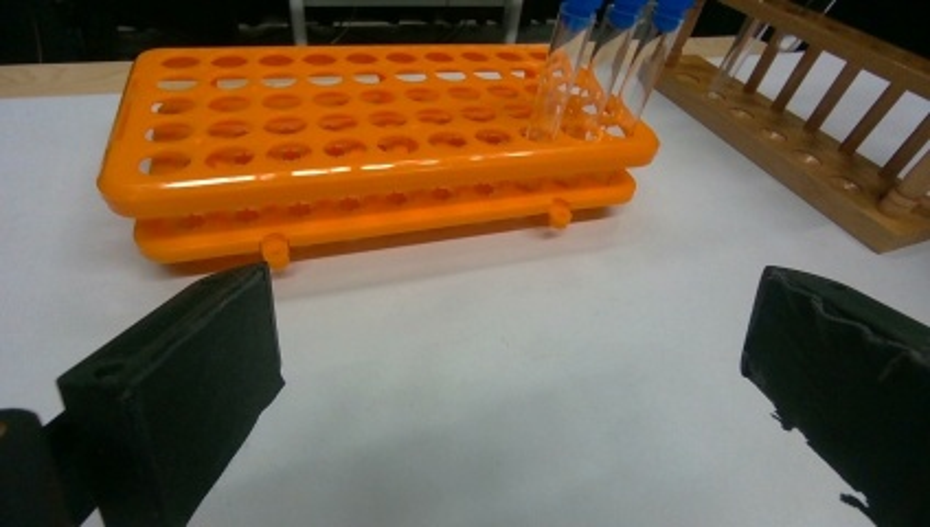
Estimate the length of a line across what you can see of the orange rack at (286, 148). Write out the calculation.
Physical span ~ 23.8 cm
Edges: (106, 159), (654, 152)
Span in the image = sqrt((654 - 106)**2 + (159 - 152)**2) = 548 px
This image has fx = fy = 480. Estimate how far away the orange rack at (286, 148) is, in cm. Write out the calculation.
Depth = focal length * physical span / span in the image = 480 * 23.8 / 548 = 20.8 cm
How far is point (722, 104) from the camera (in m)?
0.36
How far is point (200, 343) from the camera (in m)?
0.07
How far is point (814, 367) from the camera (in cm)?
7.1
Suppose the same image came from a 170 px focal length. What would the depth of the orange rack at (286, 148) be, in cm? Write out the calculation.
Depth = focal length * physical span / span in the image = 170 * 23.8 / 548 = 7.4 cm
